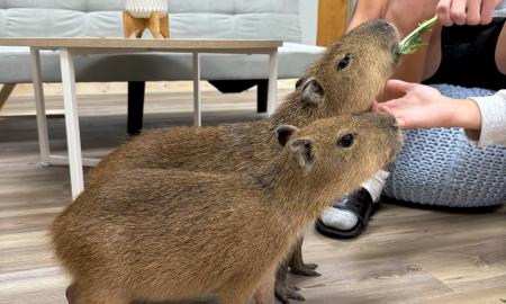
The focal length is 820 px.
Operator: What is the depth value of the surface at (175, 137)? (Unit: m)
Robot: approximately 1.868 m
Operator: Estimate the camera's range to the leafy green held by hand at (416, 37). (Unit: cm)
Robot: approximately 188.6 cm
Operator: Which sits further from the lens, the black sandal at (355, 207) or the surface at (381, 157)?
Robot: the black sandal at (355, 207)
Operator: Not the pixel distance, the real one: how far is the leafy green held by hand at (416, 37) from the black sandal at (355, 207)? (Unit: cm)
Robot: approximately 53.6 cm
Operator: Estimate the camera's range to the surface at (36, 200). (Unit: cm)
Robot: approximately 243.9 cm
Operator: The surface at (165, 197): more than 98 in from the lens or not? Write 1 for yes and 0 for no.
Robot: 0
